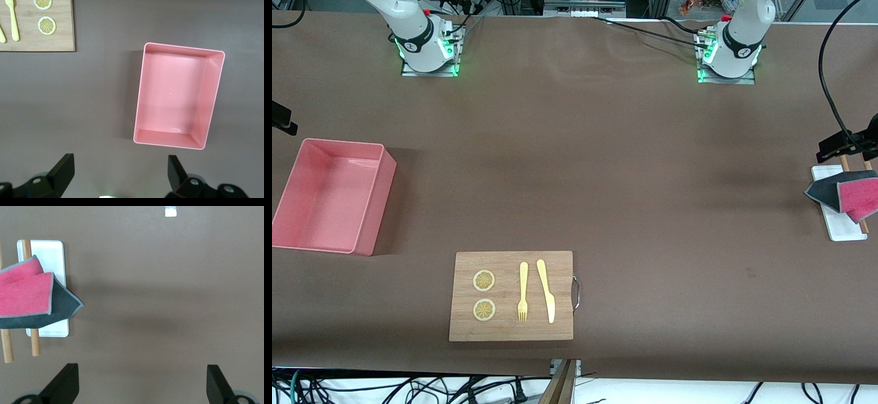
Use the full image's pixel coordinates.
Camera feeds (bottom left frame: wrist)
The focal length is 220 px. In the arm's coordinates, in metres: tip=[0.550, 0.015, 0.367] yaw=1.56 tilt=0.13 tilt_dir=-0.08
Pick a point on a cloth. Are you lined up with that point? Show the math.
Cloth: at (24, 298)
Where the gripper would land: (154, 278)
Gap right in the image ~ -0.248 m
Gap up in the image ~ -0.012 m
Image right, in the arm's axes = (cos(yaw), sin(yaw)) = (cos(1.56), sin(1.56)) = (0.011, 1.000)
Image up, in the arm's axes = (-sin(yaw), cos(yaw)) = (-1.000, 0.011)
Move = gap right * image right + gap up * image up = -0.248 * (0.011, 1.000) + (-0.012) * (-1.000, 0.011) = (0.009, -0.248) m
Goal = tip + move = (0.550, 0.015) + (0.009, -0.248) = (0.559, -0.233) m
Length of the move = sqrt(0.009**2 + (-0.248)**2) = 0.248 m
Lined up (within 0.02 m)? 0.248 >= 0.02, so no
